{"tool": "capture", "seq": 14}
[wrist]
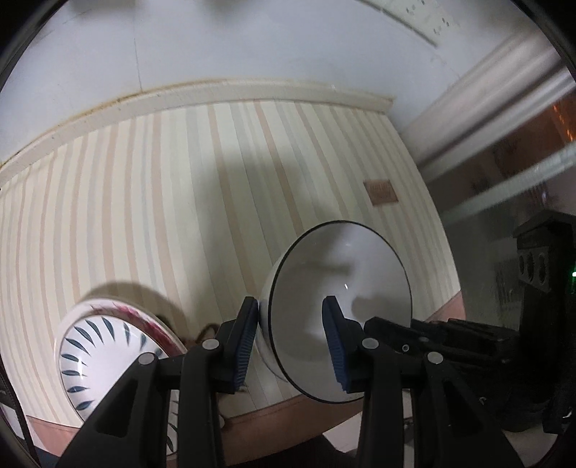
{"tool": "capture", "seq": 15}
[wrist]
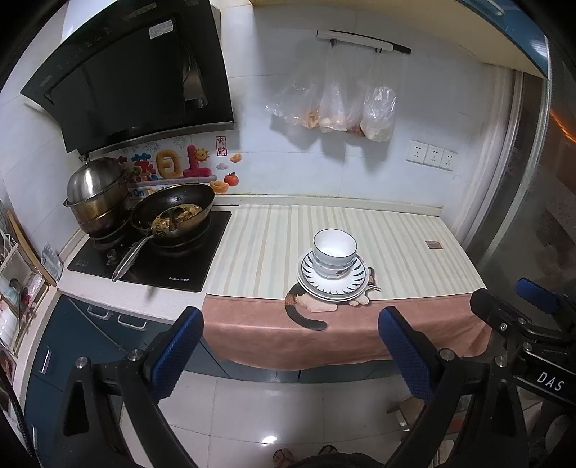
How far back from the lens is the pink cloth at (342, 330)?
51.3 centimeters
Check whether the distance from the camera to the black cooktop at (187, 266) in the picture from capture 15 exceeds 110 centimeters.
no
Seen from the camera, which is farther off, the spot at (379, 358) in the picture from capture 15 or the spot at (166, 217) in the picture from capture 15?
the spot at (166, 217) in the picture from capture 15
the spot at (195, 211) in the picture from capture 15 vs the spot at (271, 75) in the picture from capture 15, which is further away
the spot at (195, 211) in the picture from capture 15
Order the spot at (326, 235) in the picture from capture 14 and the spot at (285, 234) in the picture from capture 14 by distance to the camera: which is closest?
the spot at (326, 235) in the picture from capture 14
